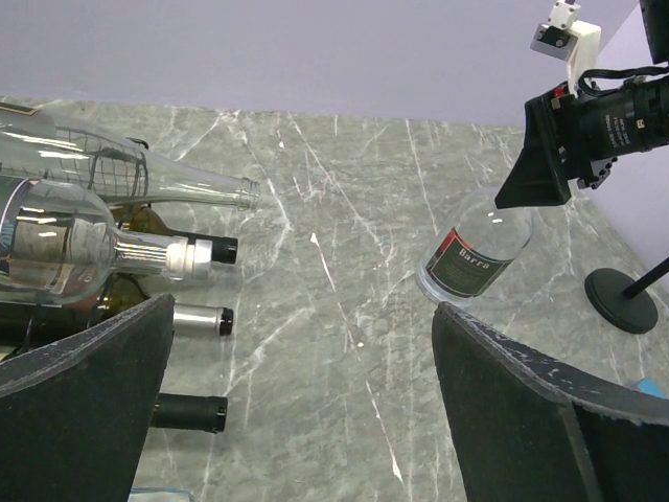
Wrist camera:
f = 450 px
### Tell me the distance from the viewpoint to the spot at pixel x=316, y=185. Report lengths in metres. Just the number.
0.689

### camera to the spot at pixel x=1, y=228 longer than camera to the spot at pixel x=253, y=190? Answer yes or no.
no

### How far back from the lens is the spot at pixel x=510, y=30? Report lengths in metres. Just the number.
0.797

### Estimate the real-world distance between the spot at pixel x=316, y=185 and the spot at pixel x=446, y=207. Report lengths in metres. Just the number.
0.222

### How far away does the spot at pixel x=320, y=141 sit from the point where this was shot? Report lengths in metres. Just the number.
0.760

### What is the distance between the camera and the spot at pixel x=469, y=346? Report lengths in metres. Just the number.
0.113

